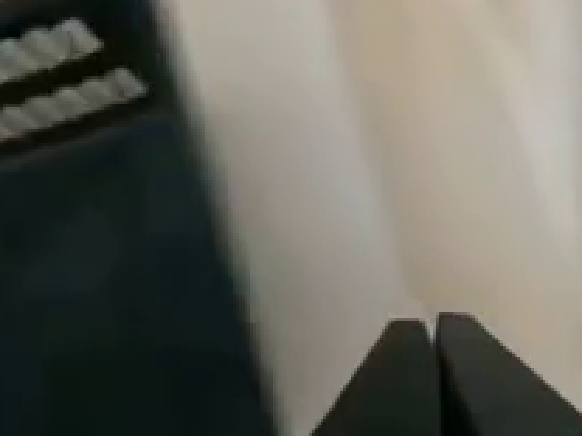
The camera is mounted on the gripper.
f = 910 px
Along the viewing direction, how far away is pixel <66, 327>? Depth: 21.9 cm.
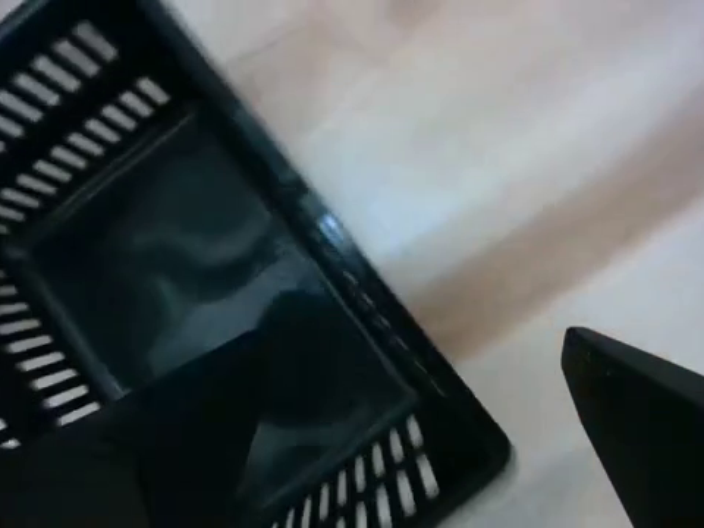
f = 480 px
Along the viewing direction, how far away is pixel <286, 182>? Depth: 11.7 cm.
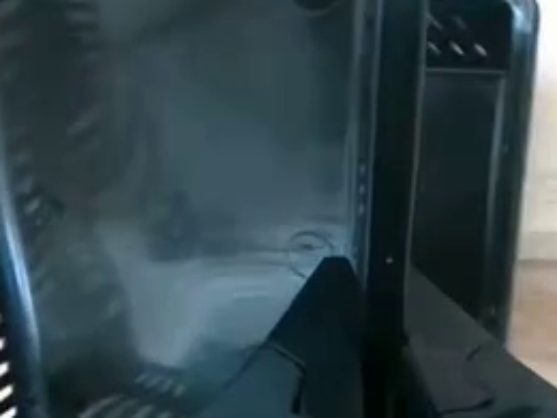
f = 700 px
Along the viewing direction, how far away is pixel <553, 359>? Depth: 21.4 cm.
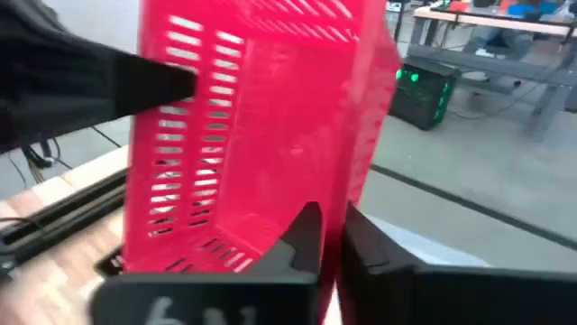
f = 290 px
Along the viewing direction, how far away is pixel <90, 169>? Depth: 59.4 cm.
